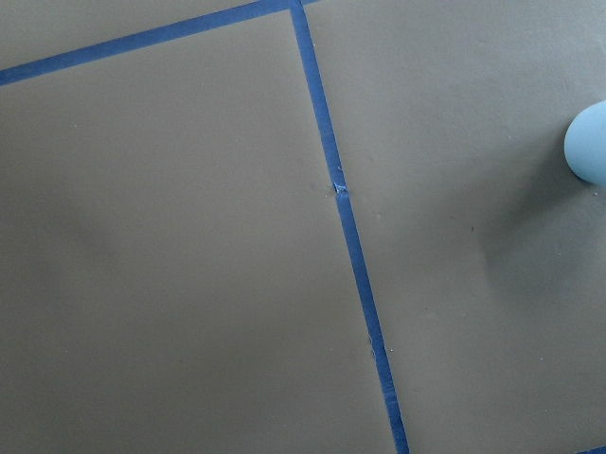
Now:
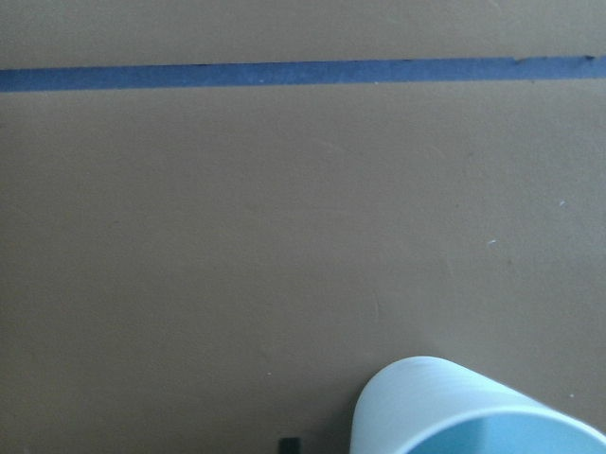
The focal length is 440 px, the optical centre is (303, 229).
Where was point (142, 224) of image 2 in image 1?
[419, 66]
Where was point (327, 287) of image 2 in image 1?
[534, 78]
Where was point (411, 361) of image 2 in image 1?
[594, 107]
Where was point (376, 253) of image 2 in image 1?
[560, 51]
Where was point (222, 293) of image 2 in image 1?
[474, 96]
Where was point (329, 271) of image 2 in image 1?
[535, 68]
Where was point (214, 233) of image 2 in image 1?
[463, 61]
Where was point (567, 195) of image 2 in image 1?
out of view
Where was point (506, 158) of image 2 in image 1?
out of view
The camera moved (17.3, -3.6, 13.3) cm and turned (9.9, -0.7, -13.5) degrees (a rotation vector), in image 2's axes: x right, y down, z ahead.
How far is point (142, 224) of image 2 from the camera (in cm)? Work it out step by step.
Match in image 1: (419, 66)
Lens distortion: small
Without the rotation = (419, 66) rotated by (-9.9, 0.7, 13.5) degrees = (445, 177)
Parallax in x = 445 - 142 = 303 px
Pixels from centre = 445 - 303 = 142 px
Depth = (focal length · move right - pixels from centre · move ahead) / parallax = (440 · 17.3 - 142 · 13.3) / 303 = (7612 - 1888.6) / 303 = 5723.4 / 303 = 18.9 cm
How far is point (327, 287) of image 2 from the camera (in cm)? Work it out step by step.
Match in image 1: (534, 78)
Lens distortion: small
Without the rotation = (534, 78) rotated by (-9.9, 0.7, 13.5) degrees = (553, 214)
Parallax in x = 553 - 327 = 226 px
Pixels from centre = 553 - 303 = 250 px
Depth = (focal length · move right - pixels from centre · move ahead) / parallax = (440 · 17.3 - 250 · 13.3) / 226 = (7612 - 3325) / 226 = 4287 / 226 = 19.0 cm
